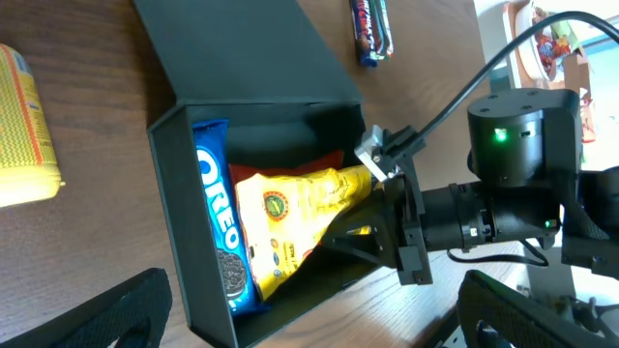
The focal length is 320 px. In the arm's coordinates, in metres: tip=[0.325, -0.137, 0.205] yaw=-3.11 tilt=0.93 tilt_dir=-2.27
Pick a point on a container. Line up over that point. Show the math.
Container: at (179, 194)
Where the gripper would land: (132, 251)
Gap right in the image ≈ 0.020 m
Gap up in the image ≈ 0.045 m
Image right, in the arm's axes = (cos(yaw), sin(yaw)) = (cos(-3.11), sin(-3.11)) = (-1.000, -0.032)
Image up, in the arm's axes = (-sin(yaw), cos(yaw)) = (0.032, -1.000)
Move = gap right × image right + gap up × image up = 0.020 × (-1.000, -0.032) + 0.045 × (0.032, -1.000) = (-0.019, -0.046) m
New position = tip + move = (0.325, -0.137) + (-0.019, -0.046) = (0.306, -0.183) m
Length of the move = √((-0.019)² + (-0.046)²) = 0.050 m
Lined up before moving (within 0.02 m)? 0.050 ≥ 0.02, so no
